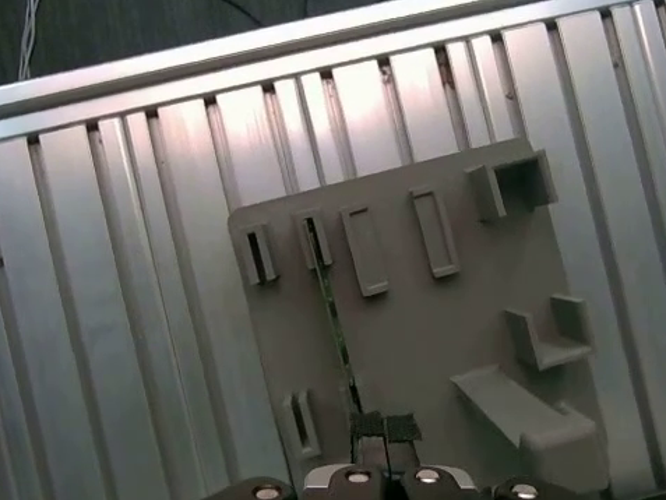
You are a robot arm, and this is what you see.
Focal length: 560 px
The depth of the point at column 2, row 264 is 0.372 m.
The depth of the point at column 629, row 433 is 0.370 m.
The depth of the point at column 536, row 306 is 0.362 m.
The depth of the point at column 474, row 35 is 0.368 m.
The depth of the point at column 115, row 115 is 0.368 m.
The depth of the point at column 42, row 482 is 0.366 m.
